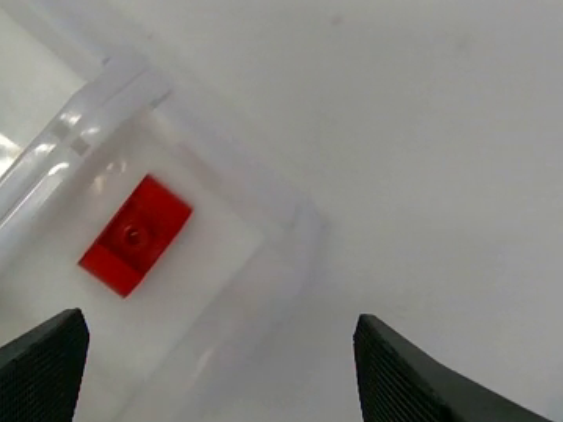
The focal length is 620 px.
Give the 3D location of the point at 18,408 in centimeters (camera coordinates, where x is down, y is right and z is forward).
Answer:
(3.5, -4.6, 10.3)

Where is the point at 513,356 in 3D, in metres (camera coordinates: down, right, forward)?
(0.095, 0.151, 0.402)

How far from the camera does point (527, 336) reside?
0.405 meters

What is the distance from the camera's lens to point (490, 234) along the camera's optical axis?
0.396 metres

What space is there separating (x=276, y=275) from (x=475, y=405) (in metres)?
0.271

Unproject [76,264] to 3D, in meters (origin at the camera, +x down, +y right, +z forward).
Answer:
(0.029, -0.113, 0.330)

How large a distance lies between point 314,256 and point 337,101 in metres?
0.093

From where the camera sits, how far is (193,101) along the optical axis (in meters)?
0.347

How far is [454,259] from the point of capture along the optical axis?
1.280 ft

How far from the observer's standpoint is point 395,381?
0.363ft

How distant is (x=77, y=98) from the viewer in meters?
0.258

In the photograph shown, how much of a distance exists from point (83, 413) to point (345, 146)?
0.216m

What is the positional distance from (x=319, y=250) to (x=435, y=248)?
0.248ft

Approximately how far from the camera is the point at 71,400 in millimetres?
133

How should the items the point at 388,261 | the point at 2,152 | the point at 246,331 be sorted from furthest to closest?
the point at 388,261
the point at 246,331
the point at 2,152

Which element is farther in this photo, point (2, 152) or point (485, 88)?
point (485, 88)

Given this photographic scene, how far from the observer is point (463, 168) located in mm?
391

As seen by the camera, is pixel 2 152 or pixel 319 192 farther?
pixel 319 192

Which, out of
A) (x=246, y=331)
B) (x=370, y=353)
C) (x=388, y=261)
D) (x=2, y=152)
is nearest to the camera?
(x=370, y=353)

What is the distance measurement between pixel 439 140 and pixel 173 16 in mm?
175

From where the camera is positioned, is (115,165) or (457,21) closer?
(115,165)

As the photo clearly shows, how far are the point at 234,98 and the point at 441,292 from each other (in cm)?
17.5

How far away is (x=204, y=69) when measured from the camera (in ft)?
1.144
